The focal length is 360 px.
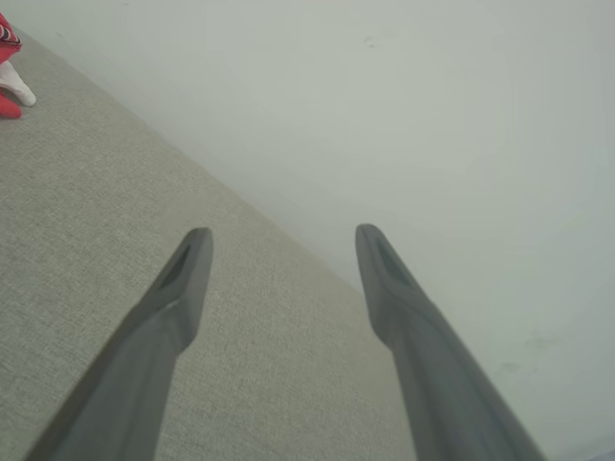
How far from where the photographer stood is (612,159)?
60.4 centimetres

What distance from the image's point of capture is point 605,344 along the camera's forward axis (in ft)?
2.68

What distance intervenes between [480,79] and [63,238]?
0.58 meters

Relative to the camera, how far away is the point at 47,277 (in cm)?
21.5

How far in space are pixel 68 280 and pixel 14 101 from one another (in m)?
0.18

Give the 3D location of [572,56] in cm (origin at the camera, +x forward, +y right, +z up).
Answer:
(52.7, 40.1, 26.3)

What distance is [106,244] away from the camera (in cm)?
26.1

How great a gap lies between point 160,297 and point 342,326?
1.192 ft

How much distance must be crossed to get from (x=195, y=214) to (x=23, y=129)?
156 millimetres

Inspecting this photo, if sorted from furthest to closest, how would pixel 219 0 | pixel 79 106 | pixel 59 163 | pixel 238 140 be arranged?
pixel 238 140 → pixel 219 0 → pixel 79 106 → pixel 59 163

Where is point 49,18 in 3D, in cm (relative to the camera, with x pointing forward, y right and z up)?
(52.1, -40.1, 32.9)

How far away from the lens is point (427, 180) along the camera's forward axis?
24.84 inches

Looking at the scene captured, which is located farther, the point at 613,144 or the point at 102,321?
the point at 613,144

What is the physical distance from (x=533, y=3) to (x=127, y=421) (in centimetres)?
66.3

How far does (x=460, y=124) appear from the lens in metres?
0.58

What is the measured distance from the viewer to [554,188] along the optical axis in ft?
2.08

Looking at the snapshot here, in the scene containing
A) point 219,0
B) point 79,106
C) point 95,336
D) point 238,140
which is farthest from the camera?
point 238,140

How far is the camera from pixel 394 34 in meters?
0.52

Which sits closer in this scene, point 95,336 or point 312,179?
point 95,336

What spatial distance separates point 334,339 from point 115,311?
0.23 m

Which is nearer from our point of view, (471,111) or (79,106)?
(79,106)

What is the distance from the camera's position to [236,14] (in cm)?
51.2

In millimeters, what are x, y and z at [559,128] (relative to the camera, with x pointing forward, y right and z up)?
(581, 413, 167)
